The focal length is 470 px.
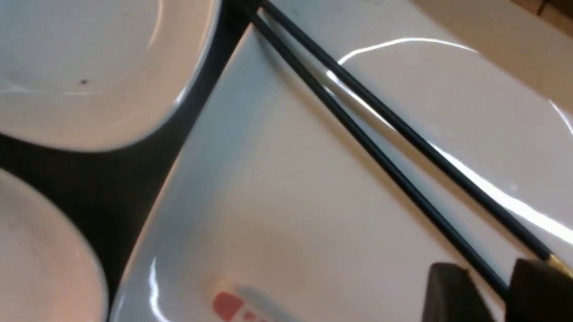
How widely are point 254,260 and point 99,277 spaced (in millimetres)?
69

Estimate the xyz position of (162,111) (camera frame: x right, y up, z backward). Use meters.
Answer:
(-0.053, 0.022, -0.208)

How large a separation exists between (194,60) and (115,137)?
0.155 ft

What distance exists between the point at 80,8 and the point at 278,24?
0.094m

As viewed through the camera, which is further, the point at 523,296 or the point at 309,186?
the point at 309,186

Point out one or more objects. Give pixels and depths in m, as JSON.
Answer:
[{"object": "chopsticks", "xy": [409, 133], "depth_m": 0.232}]

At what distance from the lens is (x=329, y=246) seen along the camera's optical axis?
23.4cm

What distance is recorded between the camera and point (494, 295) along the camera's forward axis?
235 mm

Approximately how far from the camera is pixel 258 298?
0.762ft

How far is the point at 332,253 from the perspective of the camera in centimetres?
23.4

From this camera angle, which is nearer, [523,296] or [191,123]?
[523,296]

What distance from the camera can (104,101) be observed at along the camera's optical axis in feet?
0.733

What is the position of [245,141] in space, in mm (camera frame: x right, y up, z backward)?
(-20, 10, -230)

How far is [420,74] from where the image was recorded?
0.768 feet

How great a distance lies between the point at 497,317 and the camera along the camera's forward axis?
0.773 ft

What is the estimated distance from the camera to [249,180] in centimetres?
23.1
